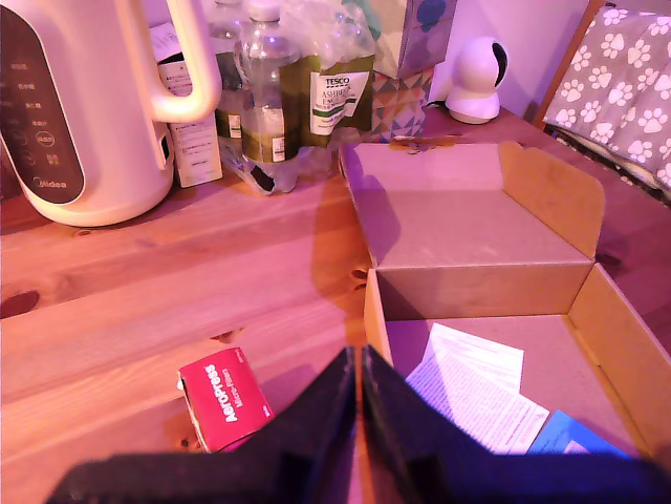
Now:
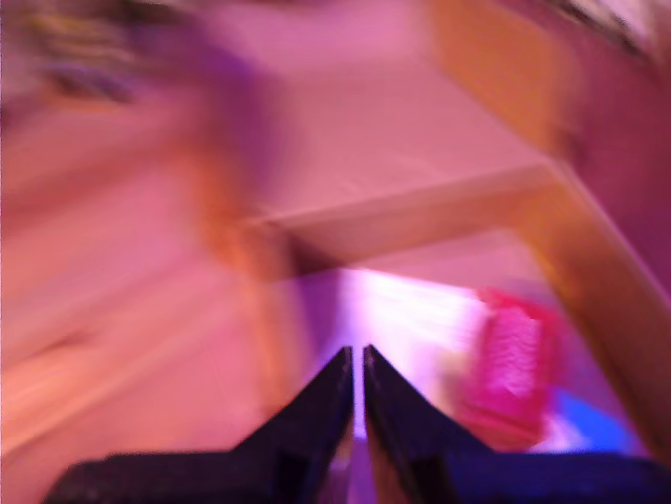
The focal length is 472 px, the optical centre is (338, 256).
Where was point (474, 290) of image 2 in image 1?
[524, 351]
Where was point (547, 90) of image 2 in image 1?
[590, 216]
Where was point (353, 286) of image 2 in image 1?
[432, 334]
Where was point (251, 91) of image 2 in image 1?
[370, 196]
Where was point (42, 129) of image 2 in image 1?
[225, 204]
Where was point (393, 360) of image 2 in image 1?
[459, 389]
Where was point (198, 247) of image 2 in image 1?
[323, 291]
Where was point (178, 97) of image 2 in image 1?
[317, 195]
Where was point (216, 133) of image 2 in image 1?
[341, 221]
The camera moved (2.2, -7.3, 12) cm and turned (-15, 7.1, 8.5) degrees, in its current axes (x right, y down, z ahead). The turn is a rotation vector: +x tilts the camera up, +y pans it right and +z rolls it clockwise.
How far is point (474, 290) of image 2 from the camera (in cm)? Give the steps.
Match in image 1: (524, 351)
Lens distortion: small
Corrected for the turn = (524, 351) rotated by (15, -7.1, -8.5) degrees = (460, 202)
Disparity in y = 202 - 290 = -88 px
Pixels from centre = 202 - 256 = -54 px
Depth = (focal length * move down - pixels from centre * move ahead) / disparity = (472 * (-7.3) - (-54) * 12) / (-88) = (-3445.6 - (-648)) / (-88) = -2797.6 / (-88) = 31.8 cm
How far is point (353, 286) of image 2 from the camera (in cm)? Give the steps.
Match in image 1: (432, 334)
Lens distortion: small
Corrected for the turn = (432, 334) rotated by (15, -7.1, -8.5) degrees = (373, 199)
Disparity in y = 199 - 286 = -87 px
Pixels from centre = 199 - 256 = -57 px
Depth = (focal length * move down - pixels from centre * move ahead) / disparity = (472 * (-7.3) - (-57) * 12) / (-87) = (-3445.6 - (-684)) / (-87) = -2761.6 / (-87) = 31.7 cm
